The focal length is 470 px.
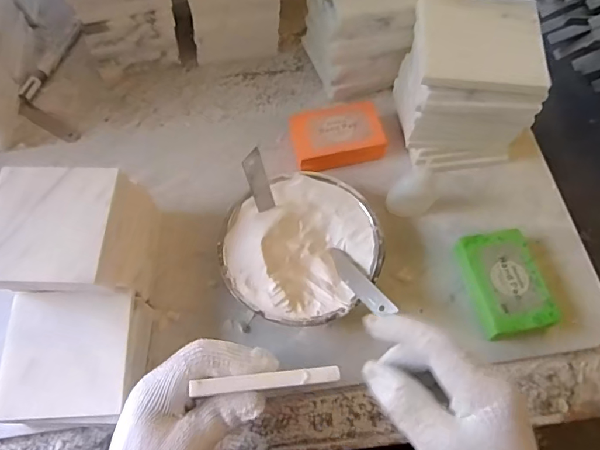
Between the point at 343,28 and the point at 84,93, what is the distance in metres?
0.332

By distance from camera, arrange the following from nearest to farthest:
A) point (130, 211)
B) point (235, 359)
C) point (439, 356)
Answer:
point (439, 356) < point (235, 359) < point (130, 211)

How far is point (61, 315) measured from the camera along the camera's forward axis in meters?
0.383

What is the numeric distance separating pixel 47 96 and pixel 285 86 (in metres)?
0.298

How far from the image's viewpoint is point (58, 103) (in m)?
0.566

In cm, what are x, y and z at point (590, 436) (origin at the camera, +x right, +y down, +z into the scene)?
(71.4, 52.1, 117.6)

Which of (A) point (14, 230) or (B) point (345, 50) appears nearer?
(A) point (14, 230)

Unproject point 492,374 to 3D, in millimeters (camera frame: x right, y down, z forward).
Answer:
(113, 88, 279)

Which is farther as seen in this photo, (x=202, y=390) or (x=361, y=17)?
(x=361, y=17)

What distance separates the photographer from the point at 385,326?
0.302 m

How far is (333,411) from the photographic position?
0.416 m

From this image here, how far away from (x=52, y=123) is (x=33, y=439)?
354 millimetres

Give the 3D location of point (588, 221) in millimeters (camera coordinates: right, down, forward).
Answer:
(901, -12, 1496)

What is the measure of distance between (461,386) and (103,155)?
0.422 meters

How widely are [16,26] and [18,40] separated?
1.9 cm

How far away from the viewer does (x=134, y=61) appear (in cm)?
56.6

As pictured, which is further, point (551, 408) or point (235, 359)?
point (551, 408)

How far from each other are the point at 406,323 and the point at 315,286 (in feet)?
0.444

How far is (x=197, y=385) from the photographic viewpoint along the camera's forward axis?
30.1 centimetres

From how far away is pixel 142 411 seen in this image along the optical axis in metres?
0.298

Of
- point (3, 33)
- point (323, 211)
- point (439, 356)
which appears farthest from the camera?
point (3, 33)

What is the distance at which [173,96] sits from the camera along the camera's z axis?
573 millimetres

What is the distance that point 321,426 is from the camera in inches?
16.27
